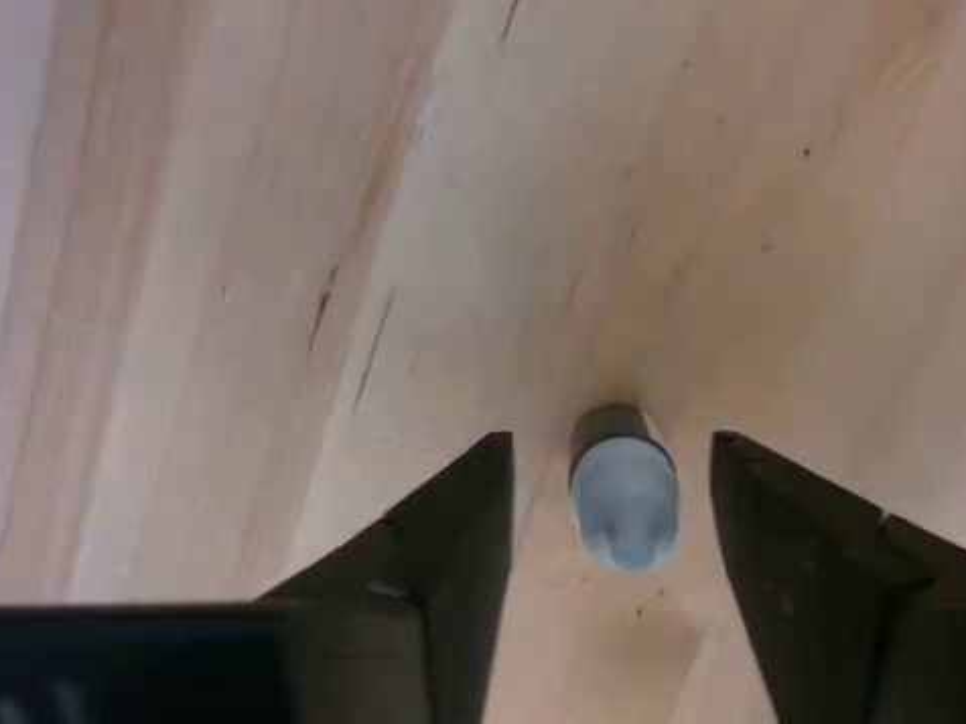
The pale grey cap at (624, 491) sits 0.4 in from the gripper's fingertips.
